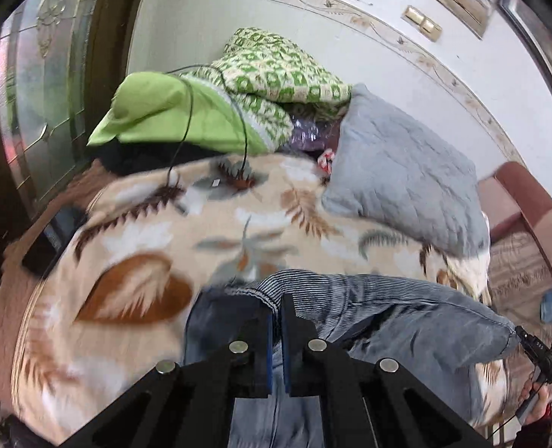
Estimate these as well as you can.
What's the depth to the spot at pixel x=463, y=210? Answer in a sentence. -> From the lens, the spot at pixel x=463, y=210 is about 55.9 centimetres away.
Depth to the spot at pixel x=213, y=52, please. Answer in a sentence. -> Measured from the camera, the spot at pixel x=213, y=52 is 70.3 centimetres away.
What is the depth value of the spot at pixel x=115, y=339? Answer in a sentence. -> The z-distance from the camera to the spot at pixel x=115, y=339 is 19.6 centimetres.
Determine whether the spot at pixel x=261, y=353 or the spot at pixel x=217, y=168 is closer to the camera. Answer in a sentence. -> Of the spot at pixel x=261, y=353 and the spot at pixel x=217, y=168, the camera is closer to the spot at pixel x=261, y=353.
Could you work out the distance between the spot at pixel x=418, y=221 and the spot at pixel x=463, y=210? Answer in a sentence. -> Measured in 3D, the distance from the spot at pixel x=418, y=221 to the spot at pixel x=463, y=210 is 20.6 centimetres.
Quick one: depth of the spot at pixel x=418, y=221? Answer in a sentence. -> The camera depth at the spot at pixel x=418, y=221 is 55.4 centimetres.
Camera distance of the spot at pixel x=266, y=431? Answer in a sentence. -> The camera sees the spot at pixel x=266, y=431 at a depth of 16.8 centimetres.
